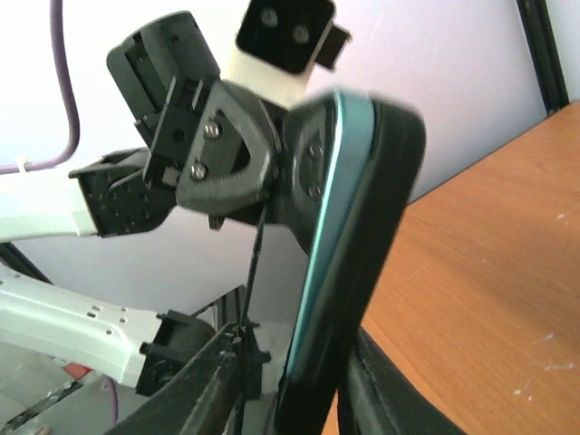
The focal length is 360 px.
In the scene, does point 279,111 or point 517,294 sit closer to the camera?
point 279,111

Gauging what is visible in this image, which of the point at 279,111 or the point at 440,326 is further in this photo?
the point at 440,326

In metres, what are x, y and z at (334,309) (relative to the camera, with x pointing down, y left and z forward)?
(0.018, -0.009, 0.068)

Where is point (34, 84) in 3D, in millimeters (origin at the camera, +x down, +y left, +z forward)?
(-199, 386, 531)

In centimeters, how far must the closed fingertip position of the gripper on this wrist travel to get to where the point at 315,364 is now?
2.5

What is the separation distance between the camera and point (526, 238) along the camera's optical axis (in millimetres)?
429

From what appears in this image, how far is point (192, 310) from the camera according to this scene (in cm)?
71.1

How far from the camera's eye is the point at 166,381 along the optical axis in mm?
348

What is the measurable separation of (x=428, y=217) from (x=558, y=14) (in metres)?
0.43

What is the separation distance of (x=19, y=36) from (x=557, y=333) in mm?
754

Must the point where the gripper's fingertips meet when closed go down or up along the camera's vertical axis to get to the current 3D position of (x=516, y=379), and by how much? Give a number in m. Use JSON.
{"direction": "down", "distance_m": 0.109}

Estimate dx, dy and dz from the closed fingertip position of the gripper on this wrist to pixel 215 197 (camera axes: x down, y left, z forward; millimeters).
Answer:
(-41, 33, 55)

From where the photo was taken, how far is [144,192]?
26.7 centimetres

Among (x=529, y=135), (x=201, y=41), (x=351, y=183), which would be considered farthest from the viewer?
(x=529, y=135)

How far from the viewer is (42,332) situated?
33.5 cm

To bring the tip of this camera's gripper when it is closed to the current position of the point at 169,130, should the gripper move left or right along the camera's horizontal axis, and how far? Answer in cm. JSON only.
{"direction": "left", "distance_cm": 6.6}

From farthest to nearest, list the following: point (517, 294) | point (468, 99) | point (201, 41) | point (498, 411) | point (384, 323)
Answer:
point (468, 99), point (384, 323), point (517, 294), point (498, 411), point (201, 41)

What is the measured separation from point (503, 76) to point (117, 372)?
2.598 feet

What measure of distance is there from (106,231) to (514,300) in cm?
39.9

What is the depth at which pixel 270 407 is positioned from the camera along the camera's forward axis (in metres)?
0.08

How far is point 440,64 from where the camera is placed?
0.65 m

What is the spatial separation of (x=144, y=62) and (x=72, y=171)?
102 millimetres

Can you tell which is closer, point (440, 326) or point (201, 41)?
point (201, 41)

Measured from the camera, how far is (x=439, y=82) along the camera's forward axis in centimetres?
65.6

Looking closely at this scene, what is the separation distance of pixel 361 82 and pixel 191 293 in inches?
20.01

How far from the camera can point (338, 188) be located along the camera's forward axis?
0.06m

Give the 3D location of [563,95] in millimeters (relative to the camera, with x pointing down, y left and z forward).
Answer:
(-234, -533, 683)
